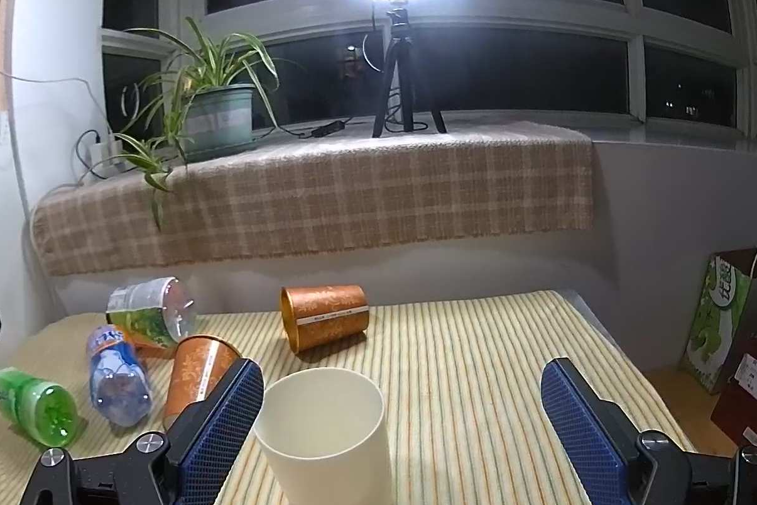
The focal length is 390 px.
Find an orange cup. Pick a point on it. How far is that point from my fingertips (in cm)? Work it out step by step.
Where the fingertips would meet: pixel (405, 363), depth: about 12.9 cm
Orange cup: pixel (316, 316), depth: about 37.2 cm
Forward = object depth - fingertip depth = 37.2 - 12.9 = 24.3 cm
Right of the fingertips: about -8.5 cm
Down from the fingertips: about 2.2 cm
Straight-line distance = sqrt(forward^2 + right^2 + down^2) = sqrt(24.3^2 + (-8.5)^2 + 2.2^2) = 25.8 cm
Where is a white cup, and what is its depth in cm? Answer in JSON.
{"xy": [320, 424], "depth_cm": 22.6}
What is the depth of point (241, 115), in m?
0.57
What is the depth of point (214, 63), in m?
0.53
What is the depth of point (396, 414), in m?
0.31
